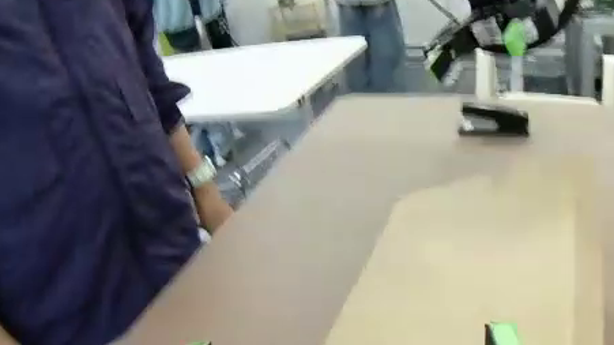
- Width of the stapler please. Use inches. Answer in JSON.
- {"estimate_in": 2.2}
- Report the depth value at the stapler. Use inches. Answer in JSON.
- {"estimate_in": 31.5}
